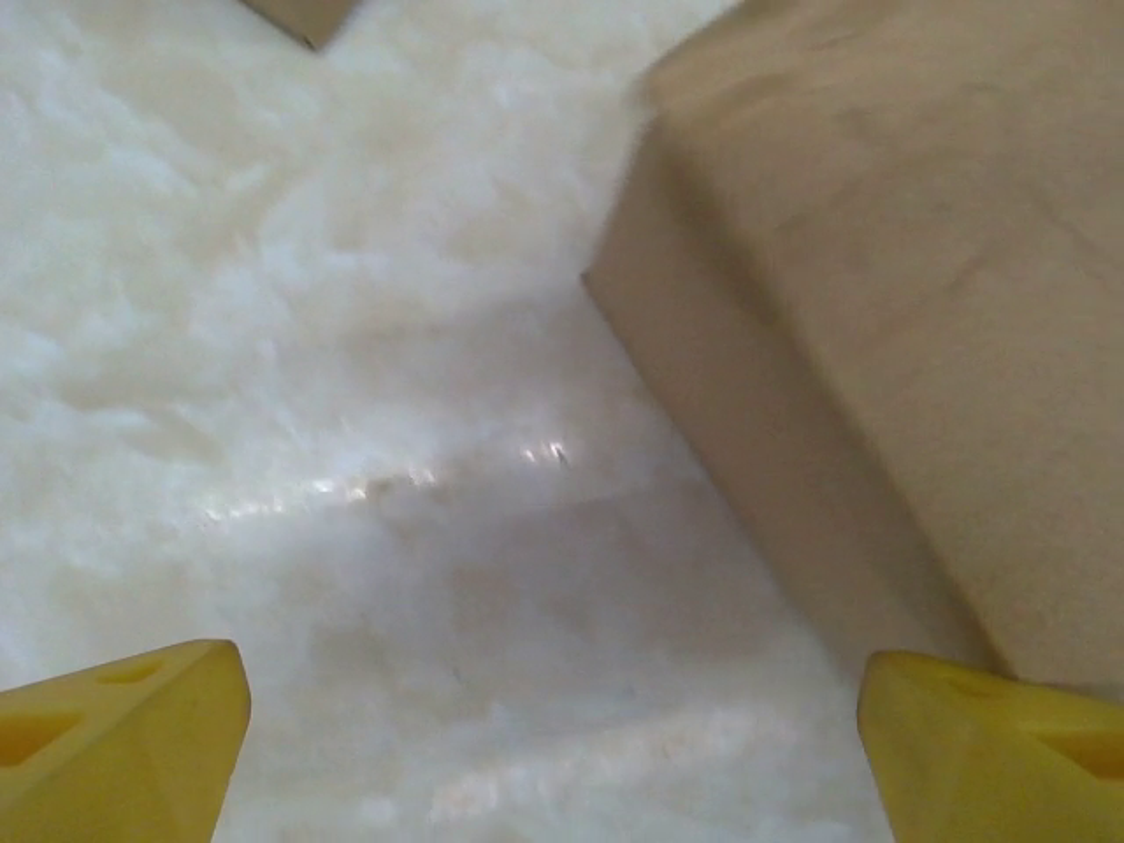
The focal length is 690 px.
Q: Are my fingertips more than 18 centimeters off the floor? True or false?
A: False.
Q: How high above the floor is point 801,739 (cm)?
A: 0.0
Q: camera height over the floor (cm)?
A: 23.0
